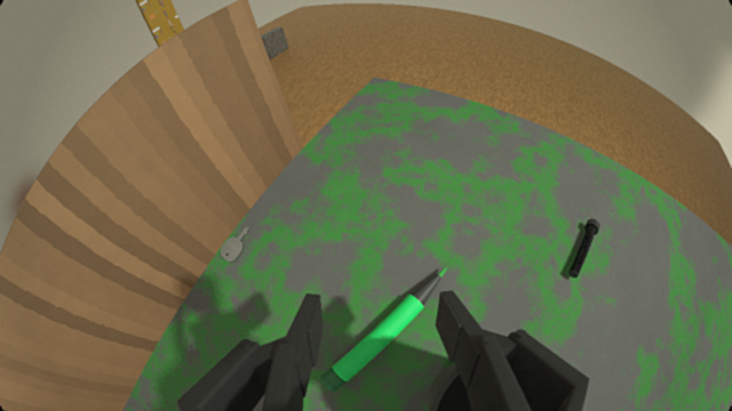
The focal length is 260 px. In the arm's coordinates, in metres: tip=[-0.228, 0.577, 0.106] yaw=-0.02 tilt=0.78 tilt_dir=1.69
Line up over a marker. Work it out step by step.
Marker: at (380, 336)
Going straight down, the gripper lands at: (387, 327)
Offset right in the image ≈ -0.006 m
Offset up in the image ≈ -0.007 m
Image right, in the arm's axes = (cos(yaw), sin(yaw)) = (cos(-0.02), sin(-0.02)) = (1.000, -0.020)
Image up, in the arm's axes = (-sin(yaw), cos(yaw)) = (0.020, 1.000)
Move = offset right * image right + offset up * image up = -0.006 * (1.000, -0.020) + (-0.007) * (0.020, 1.000) = (-0.006, -0.007) m
Target = tip + move = (-0.228, 0.577) + (-0.006, -0.007) = (-0.234, 0.570) m
Distance to move = sqrt((-0.006)^2 + (-0.007)^2) = 0.009 m
Lined up to begin with (within 0.02 m)? 0.009 < 0.02, so yes
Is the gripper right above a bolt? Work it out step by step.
Bolt: at (585, 247)
Going straight down, the gripper lands at: (387, 327)
Offset right in the image ≈ 0.214 m
Offset up in the image ≈ 0.047 m
Image right, in the arm's axes = (cos(yaw), sin(yaw)) = (cos(-0.02), sin(-0.02)) = (1.000, -0.020)
Image up, in the arm's axes = (-sin(yaw), cos(yaw)) = (0.020, 1.000)
Move = offset right * image right + offset up * image up = 0.214 * (1.000, -0.020) + 0.047 * (0.020, 1.000) = (0.215, 0.043) m
Target = tip + move = (-0.228, 0.577) + (0.215, 0.043) = (-0.013, 0.620) m
Distance to move = sqrt(0.215^2 + 0.043^2) = 0.219 m
Lined up (within 0.02 m)? 0.219 >= 0.02, so no
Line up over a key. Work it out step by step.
Key: at (233, 247)
Going straight down, the gripper lands at: (387, 327)
Offset right in the image ≈ -0.169 m
Offset up in the image ≈ 0.086 m
Image right, in the arm's axes = (cos(yaw), sin(yaw)) = (cos(-0.02), sin(-0.02)) = (1.000, -0.020)
Image up, in the arm's axes = (-sin(yaw), cos(yaw)) = (0.020, 1.000)
Move = offset right * image right + offset up * image up = -0.169 * (1.000, -0.020) + 0.086 * (0.020, 1.000) = (-0.167, 0.089) m
Target = tip + move = (-0.228, 0.577) + (-0.167, 0.089) = (-0.395, 0.666) m
Distance to move = sqrt((-0.167)^2 + 0.089^2) = 0.189 m
Lined up to begin with (within 0.02 m)? 0.189 >= 0.02, so no
